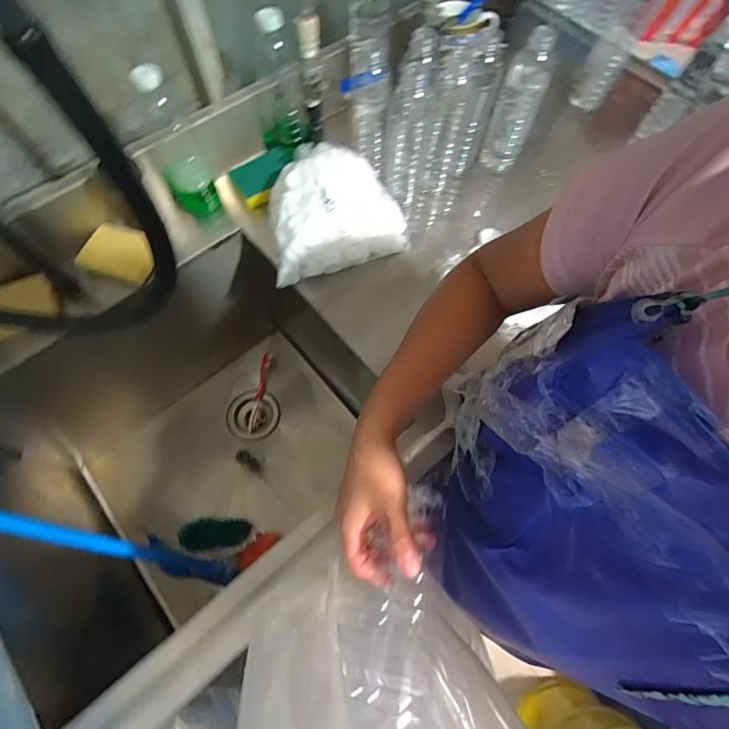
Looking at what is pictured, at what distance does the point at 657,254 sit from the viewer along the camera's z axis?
0.23 metres

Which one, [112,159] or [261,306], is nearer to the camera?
[112,159]

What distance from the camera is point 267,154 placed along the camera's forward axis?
2.237 ft

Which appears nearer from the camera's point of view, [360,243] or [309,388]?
[360,243]

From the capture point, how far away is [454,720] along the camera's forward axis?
35.0 cm

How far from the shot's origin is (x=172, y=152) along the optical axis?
603mm

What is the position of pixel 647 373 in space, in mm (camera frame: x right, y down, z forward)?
(135, 5, 190)

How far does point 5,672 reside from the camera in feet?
1.42

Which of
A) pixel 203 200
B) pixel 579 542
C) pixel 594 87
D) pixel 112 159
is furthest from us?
pixel 594 87

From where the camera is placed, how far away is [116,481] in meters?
0.88

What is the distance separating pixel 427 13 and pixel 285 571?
2.837 feet

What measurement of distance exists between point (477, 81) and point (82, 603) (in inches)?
40.79

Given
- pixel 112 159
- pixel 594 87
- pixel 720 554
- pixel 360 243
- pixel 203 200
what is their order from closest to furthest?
pixel 720 554, pixel 112 159, pixel 360 243, pixel 203 200, pixel 594 87

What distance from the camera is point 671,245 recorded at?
226 millimetres

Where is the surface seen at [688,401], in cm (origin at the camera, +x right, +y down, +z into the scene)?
(14.8, 1.7, 18.3)

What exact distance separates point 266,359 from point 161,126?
477 mm

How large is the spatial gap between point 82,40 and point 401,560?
0.77 m

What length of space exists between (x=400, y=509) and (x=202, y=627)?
0.979 ft

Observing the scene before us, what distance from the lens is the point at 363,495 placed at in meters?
0.34

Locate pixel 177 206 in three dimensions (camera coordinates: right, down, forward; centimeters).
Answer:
(-30.8, -26.1, 66.0)

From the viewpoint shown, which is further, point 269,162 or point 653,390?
point 269,162

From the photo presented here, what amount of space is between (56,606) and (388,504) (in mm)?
664

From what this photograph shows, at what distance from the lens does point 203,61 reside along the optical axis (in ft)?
2.08
